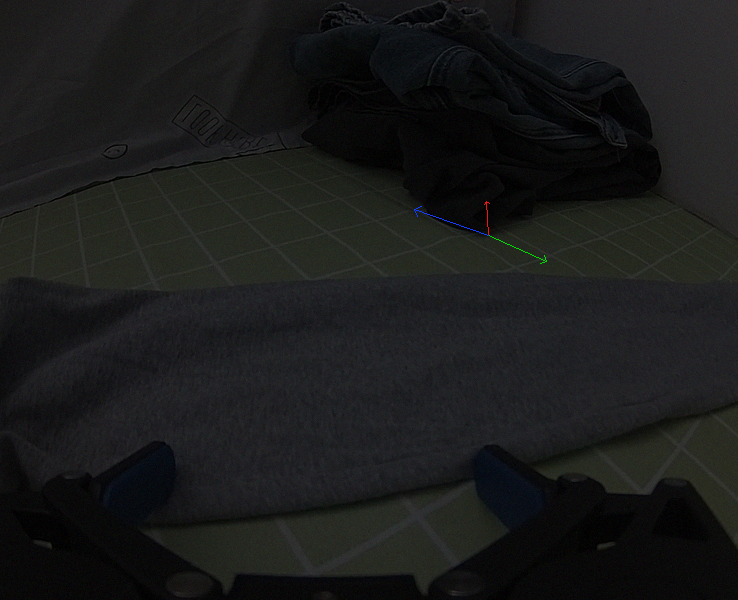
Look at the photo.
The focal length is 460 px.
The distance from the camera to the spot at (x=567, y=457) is 0.16 m.
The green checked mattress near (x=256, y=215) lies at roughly 0.32 m from the camera.
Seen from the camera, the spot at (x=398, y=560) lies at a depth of 0.12 m.
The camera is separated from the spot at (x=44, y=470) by 0.12 m.
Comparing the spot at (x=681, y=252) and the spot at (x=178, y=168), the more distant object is the spot at (x=178, y=168).
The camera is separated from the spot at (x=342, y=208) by 0.33 m.
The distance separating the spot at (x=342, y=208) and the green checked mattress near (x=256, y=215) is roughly 0.06 m.
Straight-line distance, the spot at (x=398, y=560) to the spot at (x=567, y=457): 0.08 m.
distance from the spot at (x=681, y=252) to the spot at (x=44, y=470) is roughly 0.44 m
